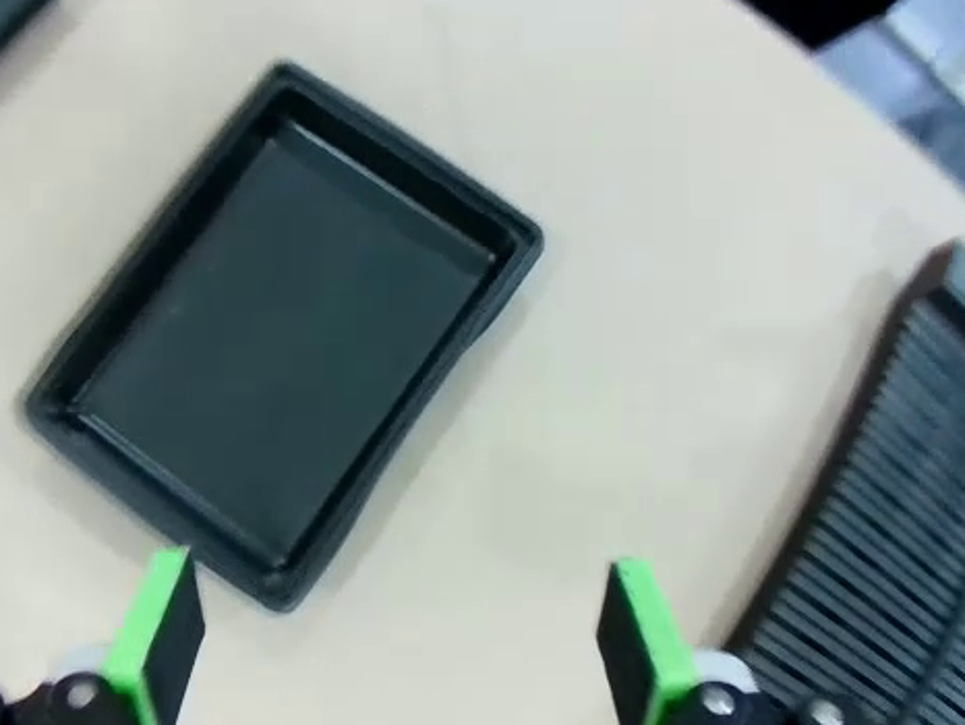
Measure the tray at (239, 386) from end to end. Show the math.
Physical size ≈ 18.6 cm
Edge pixels: (148, 520), (410, 142)
Apparent size = √((410 - 148)² + (520 - 142)²) = 460 px
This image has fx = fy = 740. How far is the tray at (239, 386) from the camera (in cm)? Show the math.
Distance = focal length · physical size / apparent size = 740 · 18.6 / 460 = 29.9 cm
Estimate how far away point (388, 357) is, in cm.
31.4
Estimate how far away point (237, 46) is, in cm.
33.0
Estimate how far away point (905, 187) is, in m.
0.338
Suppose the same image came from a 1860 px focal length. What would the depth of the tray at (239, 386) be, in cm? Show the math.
Distance = focal length · physical size / apparent size = 1860 · 18.6 / 460 = 75.2 cm
